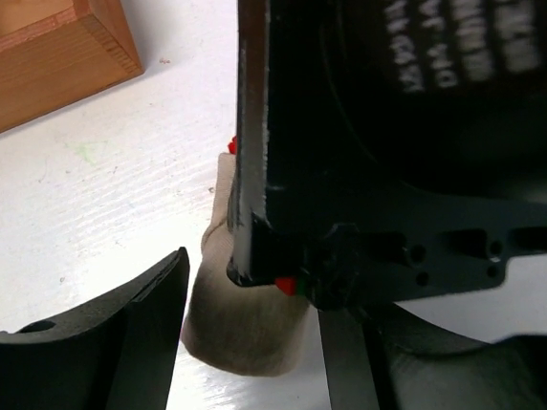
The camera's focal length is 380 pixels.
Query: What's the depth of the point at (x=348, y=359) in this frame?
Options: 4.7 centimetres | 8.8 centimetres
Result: 8.8 centimetres
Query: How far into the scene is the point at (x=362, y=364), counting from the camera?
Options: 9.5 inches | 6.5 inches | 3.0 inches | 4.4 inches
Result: 3.0 inches
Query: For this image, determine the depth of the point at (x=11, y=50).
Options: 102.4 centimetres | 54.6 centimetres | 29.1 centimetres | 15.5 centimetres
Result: 15.5 centimetres
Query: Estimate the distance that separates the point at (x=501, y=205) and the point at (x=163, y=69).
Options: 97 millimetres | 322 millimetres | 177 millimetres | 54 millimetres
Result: 177 millimetres
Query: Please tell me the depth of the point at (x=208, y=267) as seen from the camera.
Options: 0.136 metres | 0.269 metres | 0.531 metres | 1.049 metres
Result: 0.136 metres
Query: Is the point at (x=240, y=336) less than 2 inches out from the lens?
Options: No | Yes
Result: No
